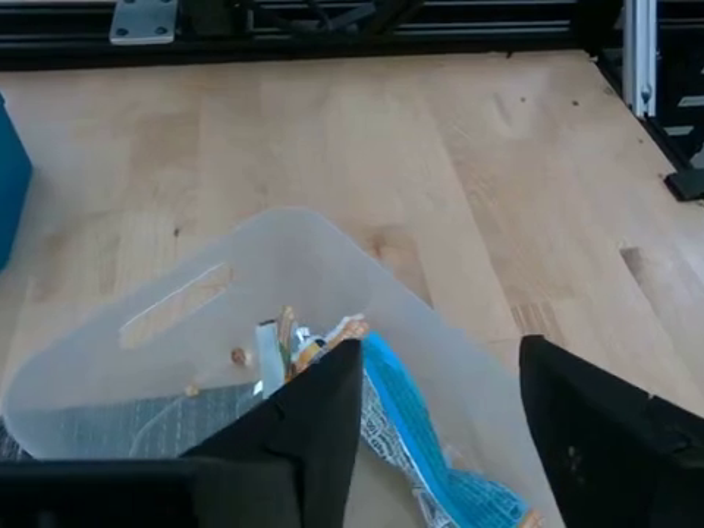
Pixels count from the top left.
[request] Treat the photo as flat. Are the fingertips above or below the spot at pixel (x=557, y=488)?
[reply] above
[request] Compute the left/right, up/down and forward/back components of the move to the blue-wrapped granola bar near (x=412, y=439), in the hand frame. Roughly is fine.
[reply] 0 centimetres left, then 8 centimetres down, then 7 centimetres forward
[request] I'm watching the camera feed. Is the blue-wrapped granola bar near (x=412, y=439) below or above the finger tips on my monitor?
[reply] below
